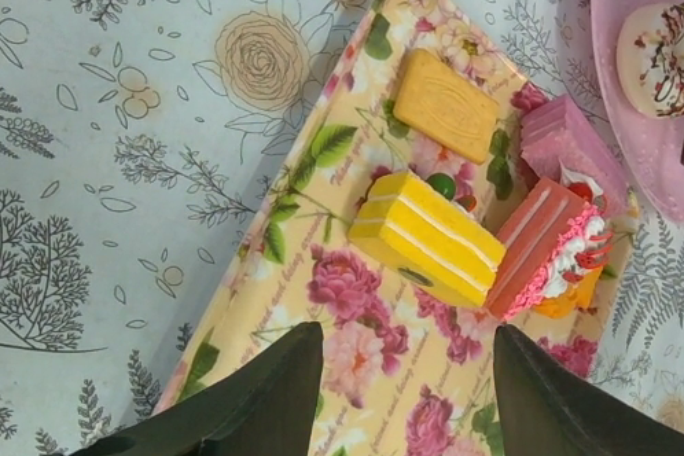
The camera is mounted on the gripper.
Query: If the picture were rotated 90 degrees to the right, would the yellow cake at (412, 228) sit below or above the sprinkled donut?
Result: Above.
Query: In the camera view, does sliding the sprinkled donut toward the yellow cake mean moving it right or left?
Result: Left.
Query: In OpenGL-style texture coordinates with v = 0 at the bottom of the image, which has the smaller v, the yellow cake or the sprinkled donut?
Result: The yellow cake.
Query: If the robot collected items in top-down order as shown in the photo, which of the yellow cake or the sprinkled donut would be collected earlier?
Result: The sprinkled donut.
